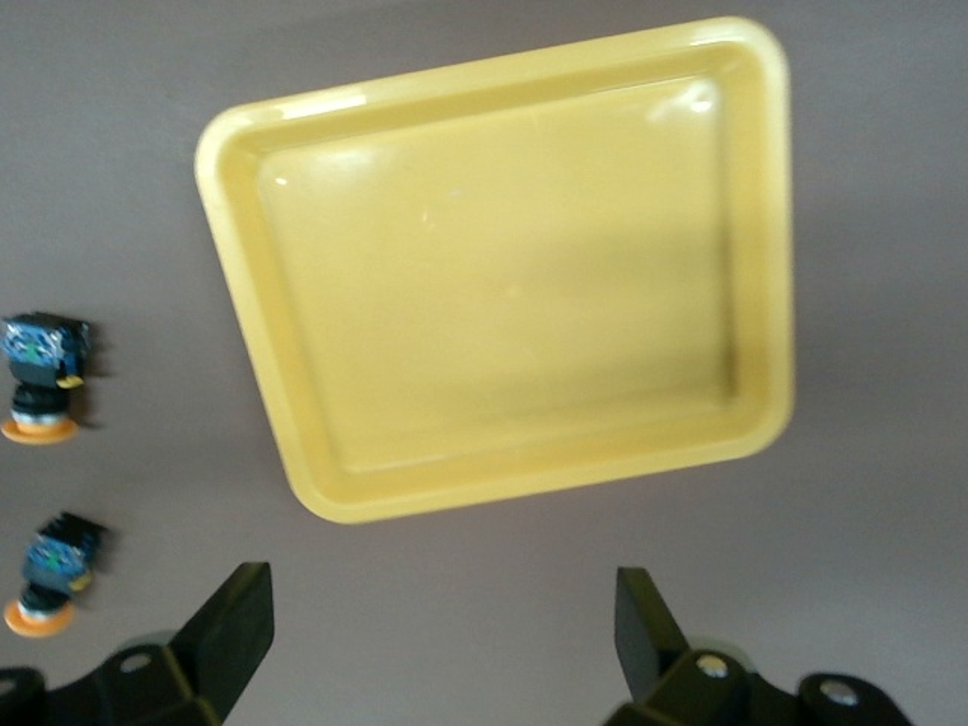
axial distance tip to the yellow tray at (505, 268):
0.225 m
in-plane offset from the gripper's centerline to the yellow tray at (505, 268):
right 0.024 m, then up 0.097 m
